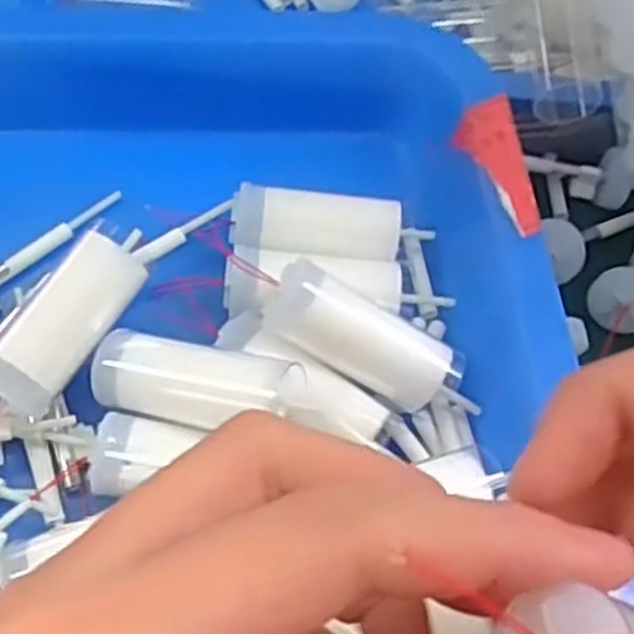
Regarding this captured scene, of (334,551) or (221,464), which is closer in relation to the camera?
(334,551)

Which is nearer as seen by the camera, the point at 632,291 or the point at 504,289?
the point at 504,289

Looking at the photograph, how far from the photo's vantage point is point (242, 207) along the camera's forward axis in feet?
0.804

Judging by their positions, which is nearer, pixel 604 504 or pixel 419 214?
pixel 604 504

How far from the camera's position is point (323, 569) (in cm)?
10.4

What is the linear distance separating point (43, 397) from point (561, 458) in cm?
12.9

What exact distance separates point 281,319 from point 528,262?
2.75 inches

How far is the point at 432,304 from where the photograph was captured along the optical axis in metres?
0.254

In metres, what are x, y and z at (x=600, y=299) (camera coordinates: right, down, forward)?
(0.089, -0.005, 0.278)

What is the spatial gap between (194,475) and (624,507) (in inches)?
2.80

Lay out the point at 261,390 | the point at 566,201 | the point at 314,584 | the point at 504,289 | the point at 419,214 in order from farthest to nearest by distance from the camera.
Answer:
the point at 566,201
the point at 419,214
the point at 504,289
the point at 261,390
the point at 314,584

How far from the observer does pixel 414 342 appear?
0.723 feet

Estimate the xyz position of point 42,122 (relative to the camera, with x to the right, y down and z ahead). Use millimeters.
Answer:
(-86, -61, 266)

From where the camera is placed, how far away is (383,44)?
0.268 meters

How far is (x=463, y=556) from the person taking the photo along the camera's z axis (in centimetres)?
10.8

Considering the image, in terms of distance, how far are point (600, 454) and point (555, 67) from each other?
205mm

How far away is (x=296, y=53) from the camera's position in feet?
0.890

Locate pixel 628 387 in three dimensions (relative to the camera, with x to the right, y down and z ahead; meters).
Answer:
(0.047, 0.011, 0.133)

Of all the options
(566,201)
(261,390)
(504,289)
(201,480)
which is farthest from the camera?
(566,201)

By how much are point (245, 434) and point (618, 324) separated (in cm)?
17.7

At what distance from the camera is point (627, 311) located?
0.275 metres

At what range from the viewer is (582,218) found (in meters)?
0.314

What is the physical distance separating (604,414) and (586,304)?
154 millimetres
